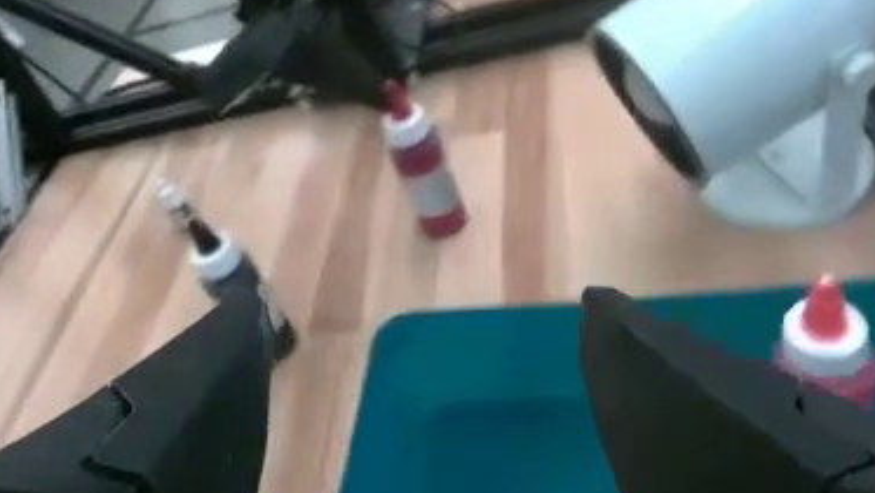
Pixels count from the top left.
How far do I shift left or right to line up with the tray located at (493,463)?
right 6.2 cm
For the hand to aim right at the tray, up or down according to its camera?
down
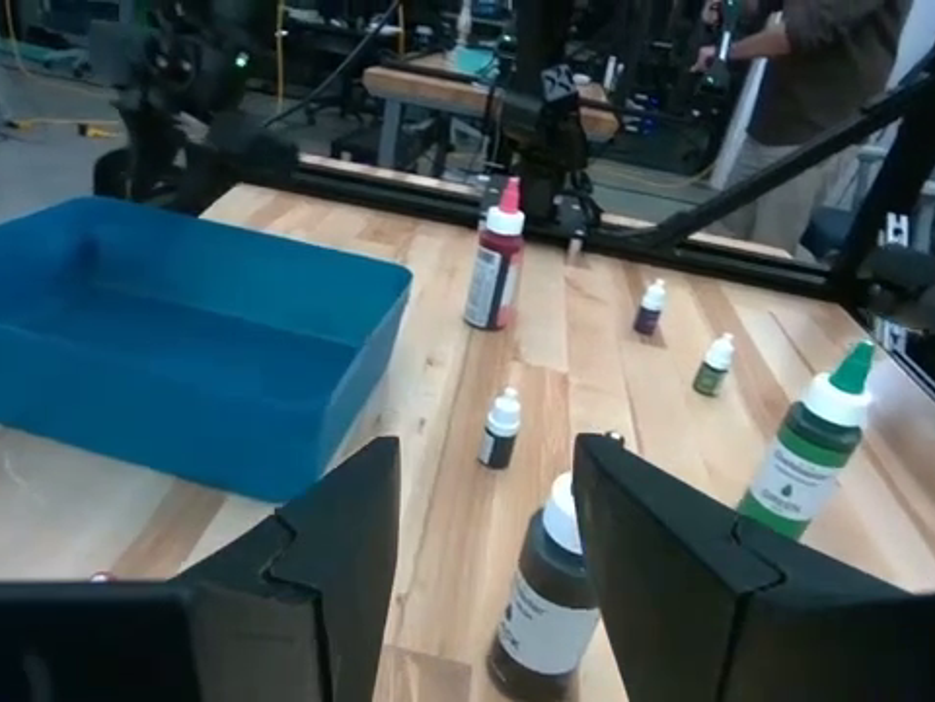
How far do I shift left or right to line up with the dark bottle located at (538,597)?
right 2.6 cm
For the hand to aim right at the dark bottle located at (538,597), up or down according to its camera?
down
